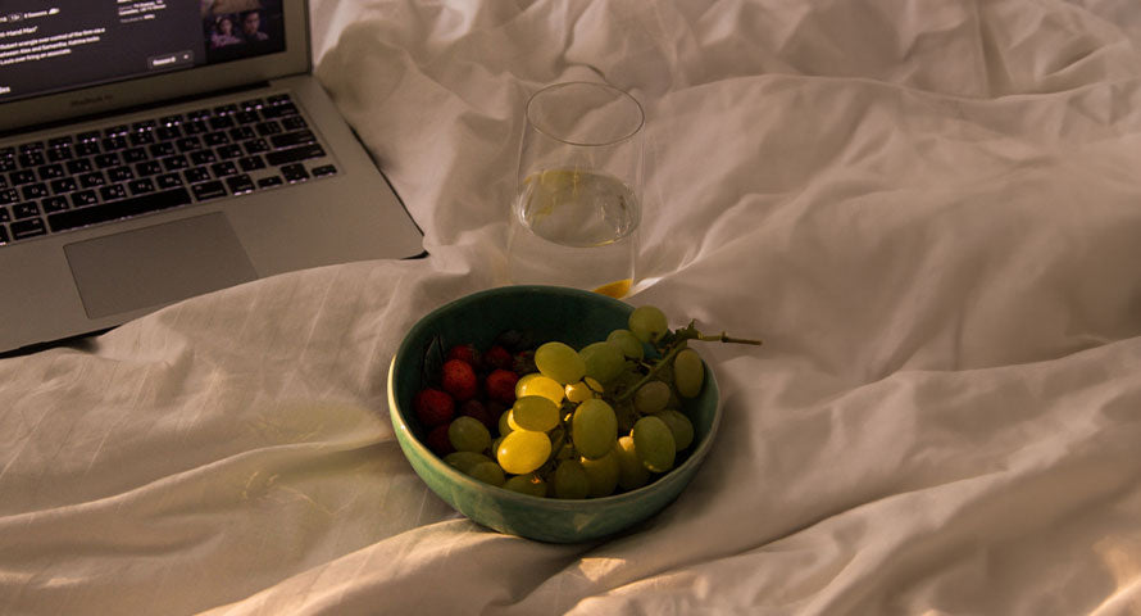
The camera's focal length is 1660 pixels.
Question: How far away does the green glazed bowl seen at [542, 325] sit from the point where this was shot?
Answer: 93.7 cm.

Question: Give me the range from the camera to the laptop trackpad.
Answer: It's about 100.3 cm away.

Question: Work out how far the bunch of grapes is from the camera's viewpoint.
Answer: 85.1 cm or so.

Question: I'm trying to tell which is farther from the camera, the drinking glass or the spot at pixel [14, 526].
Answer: The drinking glass is more distant.

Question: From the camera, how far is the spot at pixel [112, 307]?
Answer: 97.3 cm or so.

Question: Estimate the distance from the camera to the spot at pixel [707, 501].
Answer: I'd say 86.0 cm.

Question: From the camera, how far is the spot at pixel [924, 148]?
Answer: 107.8 cm or so.

